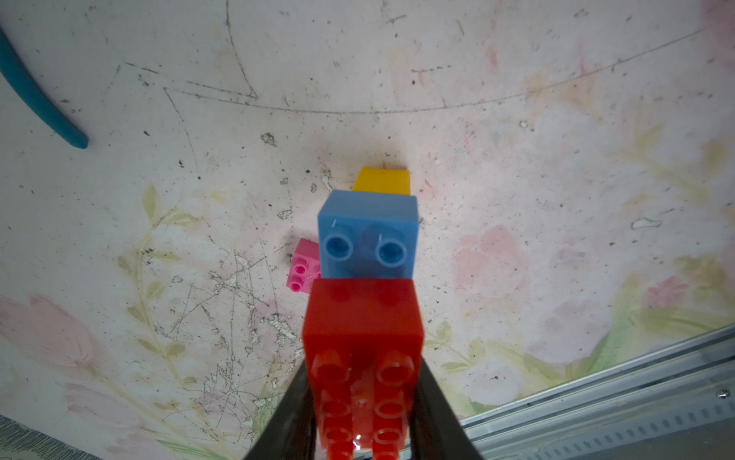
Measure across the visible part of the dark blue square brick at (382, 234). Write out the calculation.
True size ≈ 3.1 cm
Endpoints: (319, 234), (417, 234)
Size in the image = 417 − 319 = 98 px
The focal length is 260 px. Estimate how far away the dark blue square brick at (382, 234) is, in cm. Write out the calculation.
Depth = focal length × true size ÷ size in the image = 260 × 3.1 ÷ 98 = 8.2 cm
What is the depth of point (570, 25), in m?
0.13
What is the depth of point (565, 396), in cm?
26.6
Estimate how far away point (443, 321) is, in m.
0.23
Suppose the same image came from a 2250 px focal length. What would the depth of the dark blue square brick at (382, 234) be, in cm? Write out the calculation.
Depth = focal length × true size ÷ size in the image = 2250 × 3.1 ÷ 98 = 71.2 cm
